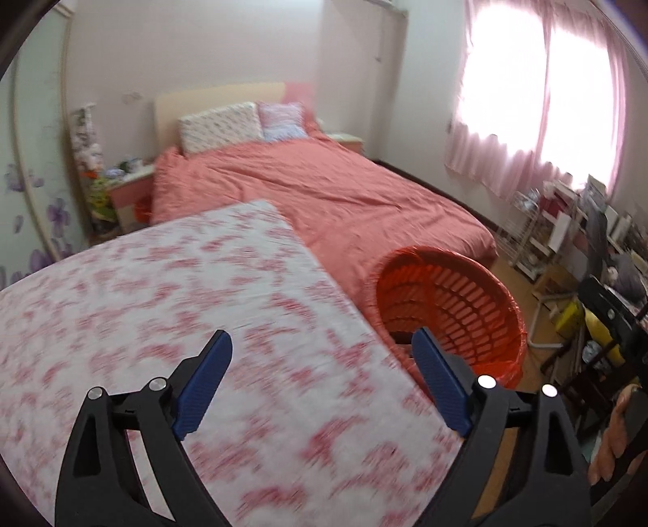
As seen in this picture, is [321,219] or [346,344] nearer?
[346,344]

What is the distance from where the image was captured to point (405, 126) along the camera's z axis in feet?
8.37

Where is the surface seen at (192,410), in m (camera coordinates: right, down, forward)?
(-0.043, 0.048, 0.064)

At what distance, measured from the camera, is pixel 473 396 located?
0.203 feet

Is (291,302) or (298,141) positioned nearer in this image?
(291,302)

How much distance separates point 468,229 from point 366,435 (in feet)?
3.62

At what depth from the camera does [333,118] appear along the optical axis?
244.2 cm

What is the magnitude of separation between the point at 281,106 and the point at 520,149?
218.6 centimetres

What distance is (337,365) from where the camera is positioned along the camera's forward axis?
24.2 centimetres

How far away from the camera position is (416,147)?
2.55 metres

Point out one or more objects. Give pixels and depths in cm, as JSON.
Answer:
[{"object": "table", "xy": [162, 304], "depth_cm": 27.7}]

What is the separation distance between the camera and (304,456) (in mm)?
167

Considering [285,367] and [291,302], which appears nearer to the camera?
[285,367]

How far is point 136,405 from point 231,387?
179mm

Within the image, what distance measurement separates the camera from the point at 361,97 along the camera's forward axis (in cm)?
243.2

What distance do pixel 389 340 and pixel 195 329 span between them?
22.6cm

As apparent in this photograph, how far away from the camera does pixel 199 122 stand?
5.144ft

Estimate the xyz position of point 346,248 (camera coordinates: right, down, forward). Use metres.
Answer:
(0.076, -0.052, 0.800)
